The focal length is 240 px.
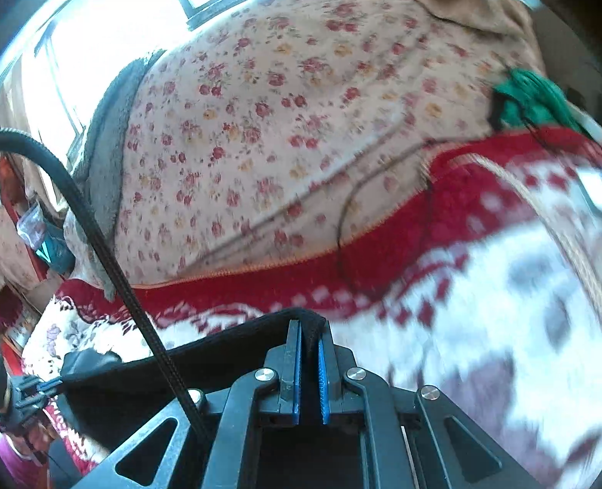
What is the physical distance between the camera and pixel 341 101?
328 mm

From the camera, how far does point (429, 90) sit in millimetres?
260

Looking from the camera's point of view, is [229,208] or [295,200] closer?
[295,200]

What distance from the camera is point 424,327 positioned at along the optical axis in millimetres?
190

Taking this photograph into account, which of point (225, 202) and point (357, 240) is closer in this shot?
point (357, 240)

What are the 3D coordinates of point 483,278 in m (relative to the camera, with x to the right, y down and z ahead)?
(0.140, 0.022, 0.141)

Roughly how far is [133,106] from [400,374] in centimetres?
71.2

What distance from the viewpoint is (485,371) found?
0.10 m

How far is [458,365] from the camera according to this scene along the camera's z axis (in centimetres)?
13.0

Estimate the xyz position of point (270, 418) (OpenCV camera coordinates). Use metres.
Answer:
(-0.010, 0.055, 0.059)

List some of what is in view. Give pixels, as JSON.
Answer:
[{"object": "braided black cable", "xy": [110, 256]}]

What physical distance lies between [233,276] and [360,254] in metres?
0.23

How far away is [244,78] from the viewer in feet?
1.11

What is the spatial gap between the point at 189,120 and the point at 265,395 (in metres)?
0.49

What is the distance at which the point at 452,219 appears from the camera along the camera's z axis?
0.20m

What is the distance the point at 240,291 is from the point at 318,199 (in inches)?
7.32

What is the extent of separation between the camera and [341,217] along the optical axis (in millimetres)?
338

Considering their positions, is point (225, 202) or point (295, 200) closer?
point (295, 200)
